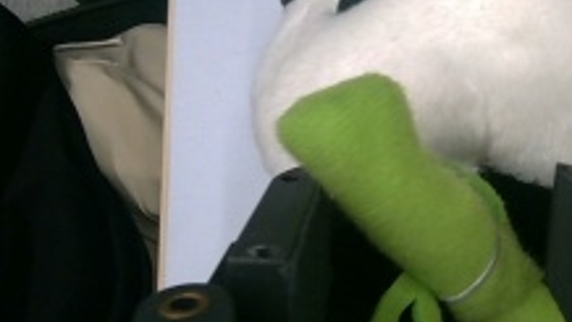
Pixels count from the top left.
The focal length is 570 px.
Input: Which has the larger depth value, the surface at (250, 192) or the surface at (366, 179)?
Output: That would be the surface at (250, 192).
Input: Any idea how far the surface at (224, 304) is from the surface at (415, 250)?
Output: About 3.5 cm, straight-line.
Input: how far is the surface at (90, 103) from the surface at (250, 192) in real life
Output: 18.2 cm or so.
Input: i need the depth for the surface at (518, 320)
Output: Roughly 8.7 cm from the viewpoint.
Input: depth of the surface at (460, 51) relative to the surface at (415, 250), how much more
Output: Close to 2.0 cm.
Input: need distance the surface at (366, 179) to the surface at (460, 51)
Output: Just about 4.2 cm.
Input: Which is the more faraway one, the surface at (90, 103) or the surface at (224, 304)?
Output: It would be the surface at (90, 103).
